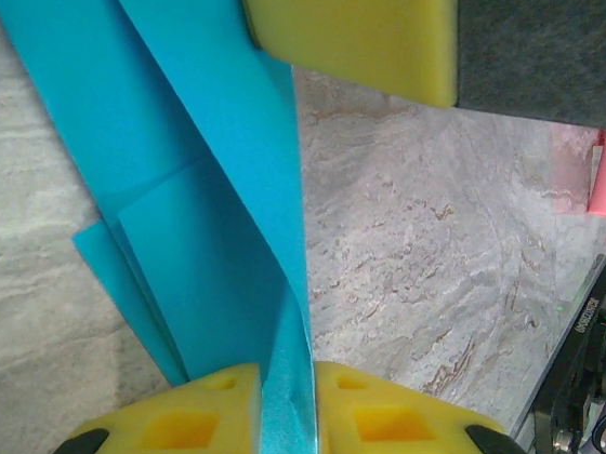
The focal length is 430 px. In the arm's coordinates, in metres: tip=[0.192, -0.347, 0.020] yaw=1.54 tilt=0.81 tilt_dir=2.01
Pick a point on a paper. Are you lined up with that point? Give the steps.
Paper: pixel (196, 182)
Spot straight below the gripper: (276, 381)
Gap right in the picture ≈ -0.017 m
Gap up in the picture ≈ 0.044 m
Picture right, in the arm's axes = (cos(yaw), sin(yaw)) = (cos(1.54), sin(1.54)) = (0.031, 1.000)
Picture up, in the arm's axes = (-sin(yaw), cos(yaw)) = (-1.000, 0.031)
Move = gap right × picture right + gap up × picture up = -0.017 × (0.031, 1.000) + 0.044 × (-1.000, 0.031) = (-0.045, -0.016) m
Target = tip + move = (0.192, -0.347) + (-0.045, -0.016) = (0.147, -0.363) m
Distance to move = √((-0.045)² + (-0.016)²) = 0.048 m
Lined up (within 0.02 m)? 0.048 ≥ 0.02, so no
